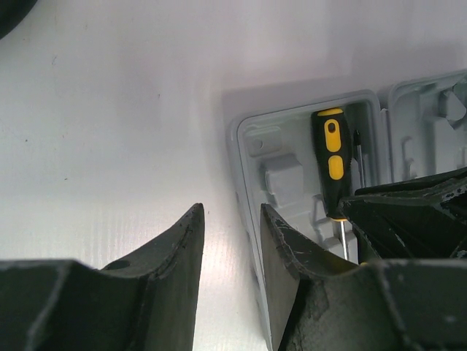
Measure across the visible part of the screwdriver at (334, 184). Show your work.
Real size: about 2.2 cm
Edges: (321, 187), (351, 182)
Size in the image = sqrt((351 - 321)^2 + (187 - 182)^2) = 30 px
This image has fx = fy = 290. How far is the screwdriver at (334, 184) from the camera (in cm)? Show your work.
Depth = focal length * real size / size in the image = 290 * 2.2 / 30 = 21.3 cm
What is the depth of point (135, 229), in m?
0.19
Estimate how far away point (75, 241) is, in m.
0.18
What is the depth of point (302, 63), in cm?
20.9
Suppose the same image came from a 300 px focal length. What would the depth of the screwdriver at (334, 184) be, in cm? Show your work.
Depth = focal length * real size / size in the image = 300 * 2.2 / 30 = 22.0 cm
